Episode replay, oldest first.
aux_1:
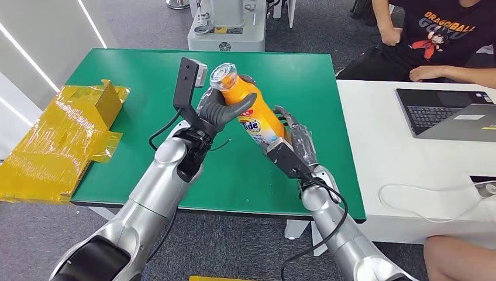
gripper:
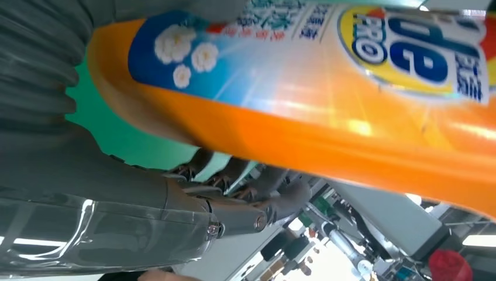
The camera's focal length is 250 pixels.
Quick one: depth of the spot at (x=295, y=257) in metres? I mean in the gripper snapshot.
That's 2.16 m.

